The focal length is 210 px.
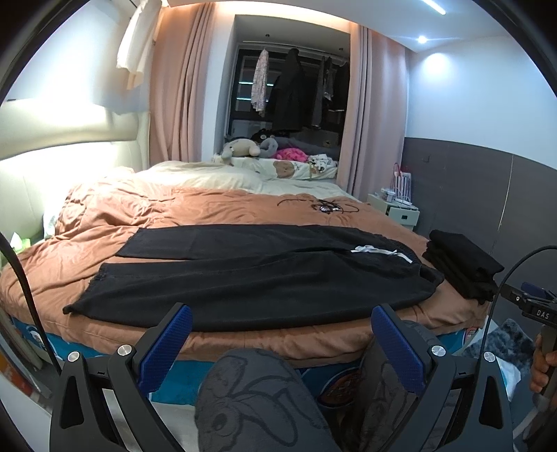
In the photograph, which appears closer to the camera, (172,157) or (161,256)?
(161,256)

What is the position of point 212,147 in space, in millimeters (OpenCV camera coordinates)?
(-593, -815, 1705)

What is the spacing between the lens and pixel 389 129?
5.390ft

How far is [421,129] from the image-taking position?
1544 millimetres

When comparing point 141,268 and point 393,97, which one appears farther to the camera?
point 393,97

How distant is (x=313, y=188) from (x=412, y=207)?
3.116 ft

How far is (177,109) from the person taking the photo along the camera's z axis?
1.390m

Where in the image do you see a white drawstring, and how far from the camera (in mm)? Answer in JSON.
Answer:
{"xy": [375, 250], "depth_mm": 635}

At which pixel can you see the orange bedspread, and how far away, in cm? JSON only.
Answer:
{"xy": [146, 212], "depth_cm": 77.7}

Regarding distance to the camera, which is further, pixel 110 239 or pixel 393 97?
pixel 393 97

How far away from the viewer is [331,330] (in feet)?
1.145

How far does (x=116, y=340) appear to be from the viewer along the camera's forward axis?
262 mm

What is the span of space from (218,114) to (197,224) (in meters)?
1.424

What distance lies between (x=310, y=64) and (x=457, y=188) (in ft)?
6.286

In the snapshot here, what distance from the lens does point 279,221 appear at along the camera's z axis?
2.714 ft

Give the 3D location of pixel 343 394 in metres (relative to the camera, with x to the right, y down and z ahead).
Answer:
(0.152, 0.369, 0.397)

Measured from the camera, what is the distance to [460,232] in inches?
48.22

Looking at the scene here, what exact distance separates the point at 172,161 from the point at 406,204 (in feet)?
6.622

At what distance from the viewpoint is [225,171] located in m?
1.364
